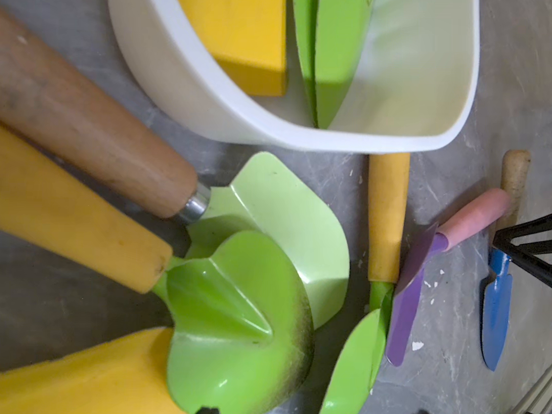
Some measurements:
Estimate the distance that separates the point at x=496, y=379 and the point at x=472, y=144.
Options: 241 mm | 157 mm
241 mm

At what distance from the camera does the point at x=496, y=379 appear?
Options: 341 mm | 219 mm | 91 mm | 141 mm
341 mm

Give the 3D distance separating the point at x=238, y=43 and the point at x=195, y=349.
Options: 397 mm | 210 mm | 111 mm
111 mm

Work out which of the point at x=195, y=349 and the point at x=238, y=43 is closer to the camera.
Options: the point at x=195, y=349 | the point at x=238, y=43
the point at x=195, y=349

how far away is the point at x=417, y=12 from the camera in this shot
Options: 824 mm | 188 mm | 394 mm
188 mm

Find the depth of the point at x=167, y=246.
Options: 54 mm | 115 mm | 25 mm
115 mm

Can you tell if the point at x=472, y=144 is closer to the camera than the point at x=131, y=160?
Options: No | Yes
No

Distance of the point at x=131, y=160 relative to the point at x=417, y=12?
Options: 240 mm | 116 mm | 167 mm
167 mm

